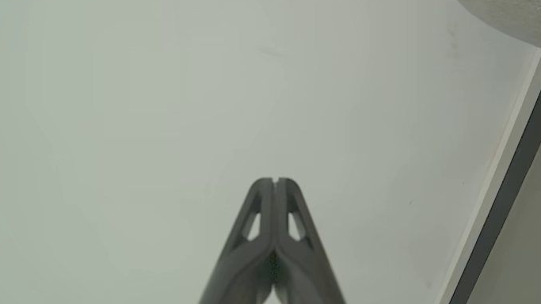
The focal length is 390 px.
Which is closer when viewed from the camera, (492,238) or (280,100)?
(280,100)

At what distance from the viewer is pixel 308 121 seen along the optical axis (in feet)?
2.036

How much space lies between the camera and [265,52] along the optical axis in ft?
1.874

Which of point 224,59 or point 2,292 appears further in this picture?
point 2,292

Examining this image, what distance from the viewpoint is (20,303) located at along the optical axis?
758 mm

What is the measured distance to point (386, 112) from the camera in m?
0.620

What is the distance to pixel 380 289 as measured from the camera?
2.575 feet

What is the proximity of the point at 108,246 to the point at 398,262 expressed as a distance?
558 millimetres

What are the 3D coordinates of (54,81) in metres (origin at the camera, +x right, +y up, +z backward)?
(-0.318, 0.104, -0.569)

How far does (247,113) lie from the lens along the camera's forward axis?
0.610 m

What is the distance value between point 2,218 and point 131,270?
0.779 feet

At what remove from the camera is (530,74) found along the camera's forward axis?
0.604 meters

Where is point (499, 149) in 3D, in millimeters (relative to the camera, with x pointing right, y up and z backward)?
(397, 5, -663)

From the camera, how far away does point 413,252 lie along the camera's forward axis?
748mm

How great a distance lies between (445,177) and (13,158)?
728 millimetres

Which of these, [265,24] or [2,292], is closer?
[265,24]

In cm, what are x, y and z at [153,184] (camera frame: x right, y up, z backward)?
(-20.2, -5.4, -65.6)

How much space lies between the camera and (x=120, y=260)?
724mm

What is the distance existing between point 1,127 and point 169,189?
0.271 m

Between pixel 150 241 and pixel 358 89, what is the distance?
0.455m

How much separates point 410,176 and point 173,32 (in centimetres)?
45.6
